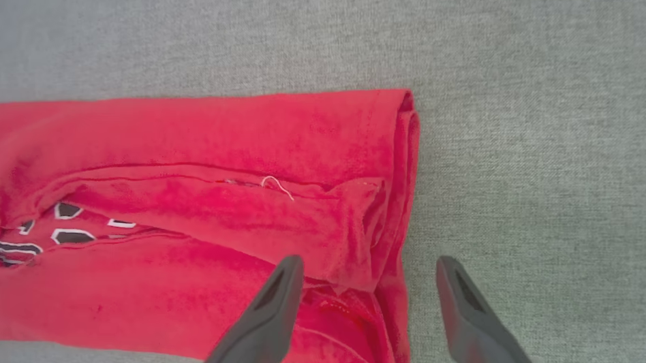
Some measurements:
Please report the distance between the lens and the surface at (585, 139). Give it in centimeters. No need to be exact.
~12 centimeters.
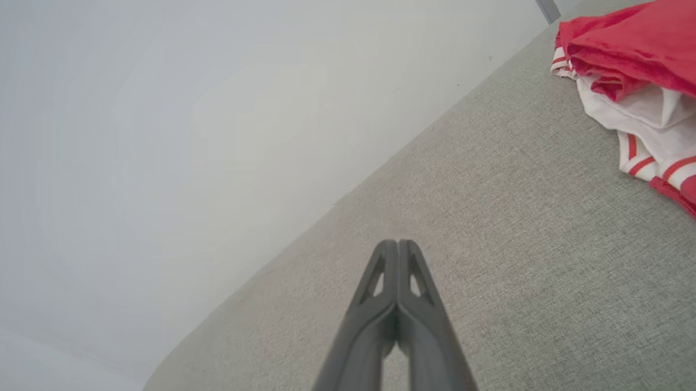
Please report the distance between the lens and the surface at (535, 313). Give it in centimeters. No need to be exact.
~17 centimeters.
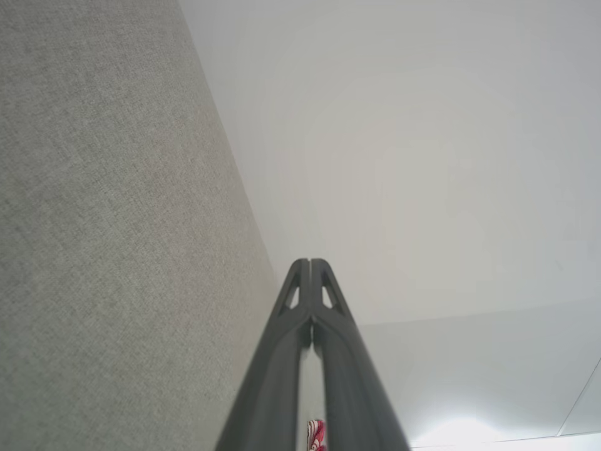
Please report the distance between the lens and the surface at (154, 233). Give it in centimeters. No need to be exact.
~22 centimeters.
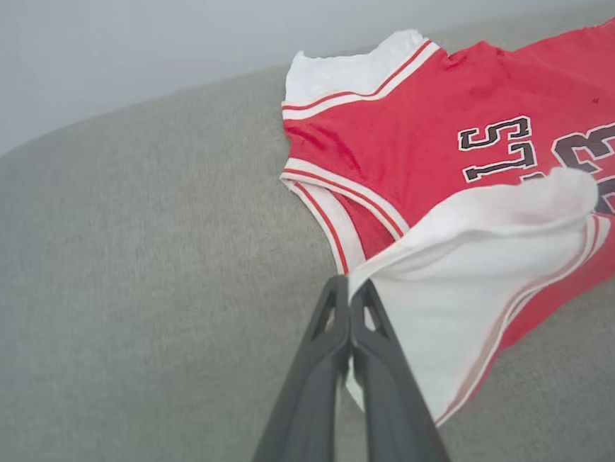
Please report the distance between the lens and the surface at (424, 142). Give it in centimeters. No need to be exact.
~31 centimeters.
